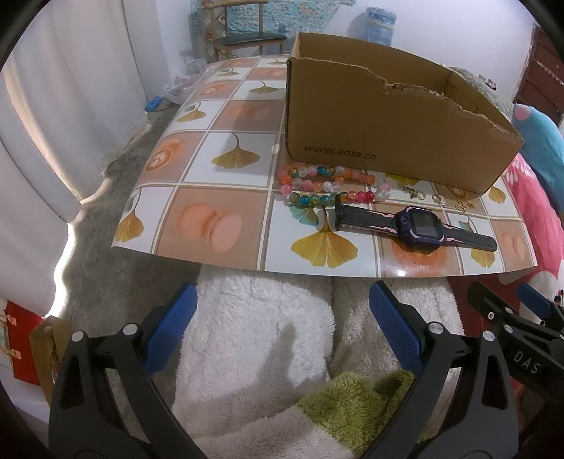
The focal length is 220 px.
Distance from camera: which is greater, point (321, 123) or point (377, 295)?
Point (321, 123).
Let me check the distance from point (216, 193) to point (380, 210). Report lengths in cm.
14.1 centimetres.
Estimate the distance from the camera to point (380, 210). Report lengths in cm.
17.5 centimetres.
Point (280, 136) — depth (cm)?
22.7 centimetres.
Give me the depth of point (227, 157). Report lengths in cm.
20.3 centimetres.
Estimate the real-world distance between point (321, 123) and point (227, 157). Report lengths in cm.
9.6 centimetres.
